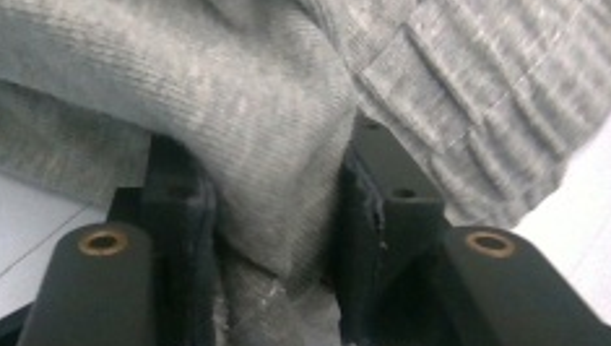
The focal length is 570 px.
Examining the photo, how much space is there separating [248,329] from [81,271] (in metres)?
0.03

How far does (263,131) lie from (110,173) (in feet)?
0.10

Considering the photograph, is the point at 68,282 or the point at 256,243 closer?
the point at 68,282

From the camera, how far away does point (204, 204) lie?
0.262 feet

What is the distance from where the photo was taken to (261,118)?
0.282 ft

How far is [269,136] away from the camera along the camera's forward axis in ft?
0.28

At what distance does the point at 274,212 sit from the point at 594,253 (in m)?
0.11

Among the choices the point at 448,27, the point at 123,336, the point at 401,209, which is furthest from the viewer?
the point at 448,27

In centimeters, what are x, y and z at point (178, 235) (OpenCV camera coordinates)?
(-1.8, 0.9, 7.8)

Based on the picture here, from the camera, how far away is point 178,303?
0.267ft

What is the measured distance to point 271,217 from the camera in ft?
0.29

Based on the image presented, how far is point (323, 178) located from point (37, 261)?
54 millimetres

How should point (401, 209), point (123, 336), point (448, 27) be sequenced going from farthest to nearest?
point (448, 27), point (401, 209), point (123, 336)

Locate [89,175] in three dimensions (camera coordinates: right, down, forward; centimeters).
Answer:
(-3.8, 0.0, 9.6)

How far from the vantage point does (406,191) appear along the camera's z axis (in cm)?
8.4

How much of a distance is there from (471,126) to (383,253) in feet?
0.13

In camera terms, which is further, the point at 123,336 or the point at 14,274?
the point at 14,274

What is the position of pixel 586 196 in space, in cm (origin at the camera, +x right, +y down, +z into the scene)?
(7.5, 0.7, 16.3)

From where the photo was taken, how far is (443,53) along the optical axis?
0.364 ft

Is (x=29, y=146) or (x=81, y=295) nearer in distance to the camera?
(x=81, y=295)

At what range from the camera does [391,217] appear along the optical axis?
82 mm

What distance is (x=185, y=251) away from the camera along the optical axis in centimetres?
7.9
